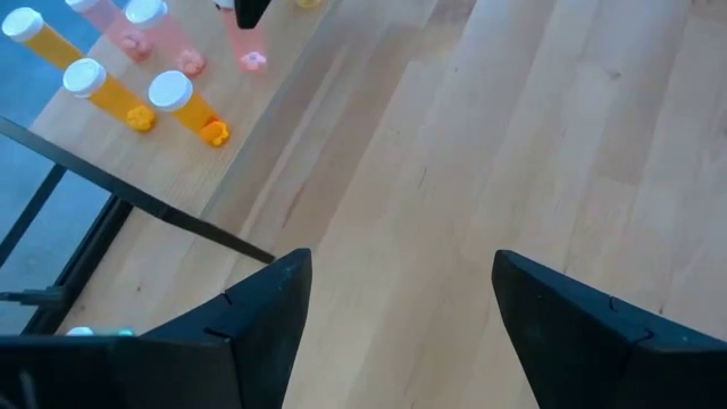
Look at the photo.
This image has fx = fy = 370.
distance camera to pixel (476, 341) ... 0.352 m
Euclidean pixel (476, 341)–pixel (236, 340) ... 0.332 m
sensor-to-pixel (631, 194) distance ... 0.372 m
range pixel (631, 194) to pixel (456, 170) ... 0.177 m
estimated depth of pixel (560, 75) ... 0.426 m
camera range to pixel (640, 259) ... 0.352 m
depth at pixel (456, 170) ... 0.408 m
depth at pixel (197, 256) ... 0.421 m
